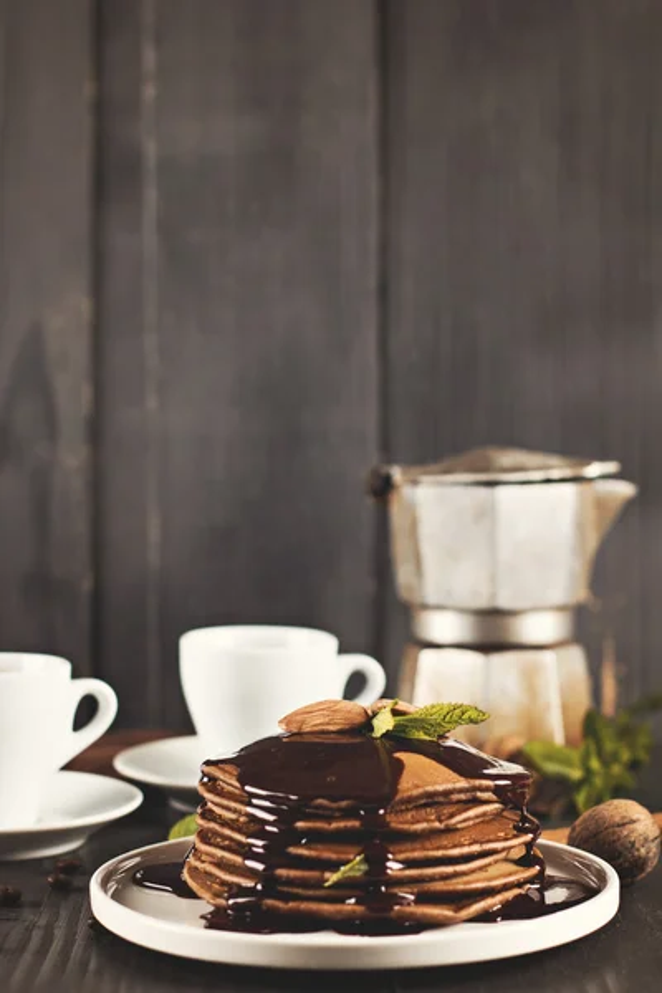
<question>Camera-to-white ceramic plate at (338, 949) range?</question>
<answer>approx. 24.2 inches</answer>
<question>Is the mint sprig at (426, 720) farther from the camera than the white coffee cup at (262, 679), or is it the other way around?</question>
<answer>the white coffee cup</answer>
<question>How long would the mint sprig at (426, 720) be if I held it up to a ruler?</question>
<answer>approx. 1.6 inches</answer>
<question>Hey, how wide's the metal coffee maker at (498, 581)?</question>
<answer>approx. 3.7 inches</answer>
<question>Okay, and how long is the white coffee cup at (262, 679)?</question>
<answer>approx. 3.1 inches</answer>
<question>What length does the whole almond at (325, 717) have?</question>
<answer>approx. 1.2 inches</answer>
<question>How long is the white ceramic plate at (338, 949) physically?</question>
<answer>approx. 6.0 inches</answer>
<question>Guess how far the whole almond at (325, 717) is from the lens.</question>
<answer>approx. 27.6 inches</answer>
